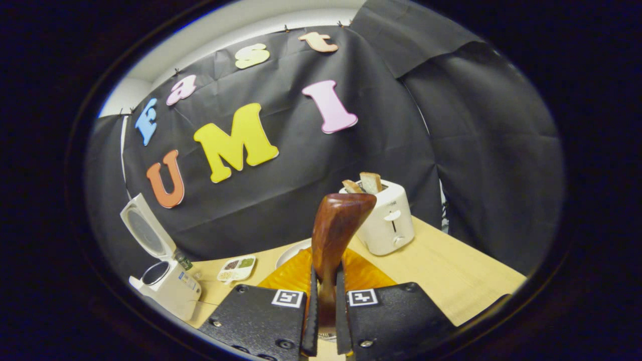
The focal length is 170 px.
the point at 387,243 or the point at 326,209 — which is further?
the point at 387,243

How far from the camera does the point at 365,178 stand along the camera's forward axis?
17.67 inches

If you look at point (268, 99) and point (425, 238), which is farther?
point (268, 99)

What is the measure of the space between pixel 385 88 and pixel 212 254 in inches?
54.09

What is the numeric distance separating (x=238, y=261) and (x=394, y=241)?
0.555m

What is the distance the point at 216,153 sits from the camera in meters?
0.616

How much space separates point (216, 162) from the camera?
0.623 meters

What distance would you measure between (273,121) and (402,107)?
2.106 ft

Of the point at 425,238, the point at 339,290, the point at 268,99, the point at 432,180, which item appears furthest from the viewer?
the point at 432,180

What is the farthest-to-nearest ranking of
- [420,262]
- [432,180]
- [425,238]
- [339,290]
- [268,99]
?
[432,180], [268,99], [425,238], [420,262], [339,290]

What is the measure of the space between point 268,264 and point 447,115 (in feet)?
3.259

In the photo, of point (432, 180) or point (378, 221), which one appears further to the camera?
point (432, 180)

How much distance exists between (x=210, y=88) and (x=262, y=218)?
83.9 cm

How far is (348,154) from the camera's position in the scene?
69.5 centimetres

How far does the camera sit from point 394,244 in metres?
0.332

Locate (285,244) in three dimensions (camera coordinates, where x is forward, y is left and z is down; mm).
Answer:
(718, 184, 336)

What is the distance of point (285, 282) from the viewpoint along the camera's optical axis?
0.082m

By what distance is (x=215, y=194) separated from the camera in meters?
0.637

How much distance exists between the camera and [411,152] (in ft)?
2.342

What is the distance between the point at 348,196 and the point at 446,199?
3.156 ft

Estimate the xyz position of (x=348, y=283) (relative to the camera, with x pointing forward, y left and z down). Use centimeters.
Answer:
(8.2, -1.6, 7.0)

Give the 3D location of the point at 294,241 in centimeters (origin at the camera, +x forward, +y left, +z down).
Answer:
(72.4, 14.1, 31.6)

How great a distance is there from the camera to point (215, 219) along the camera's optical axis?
64.4 centimetres
